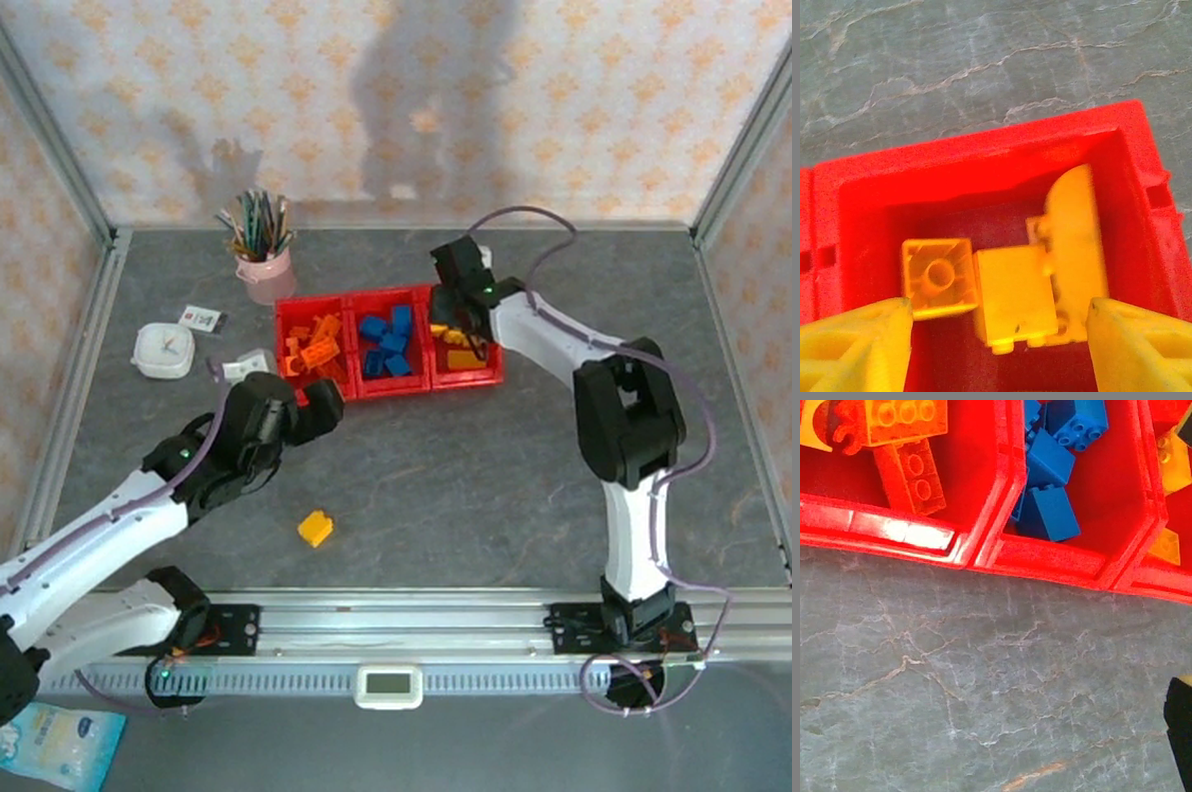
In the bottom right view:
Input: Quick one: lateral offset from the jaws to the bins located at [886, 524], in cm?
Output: 4.0 left
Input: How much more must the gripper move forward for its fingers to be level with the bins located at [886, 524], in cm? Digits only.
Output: 14.1
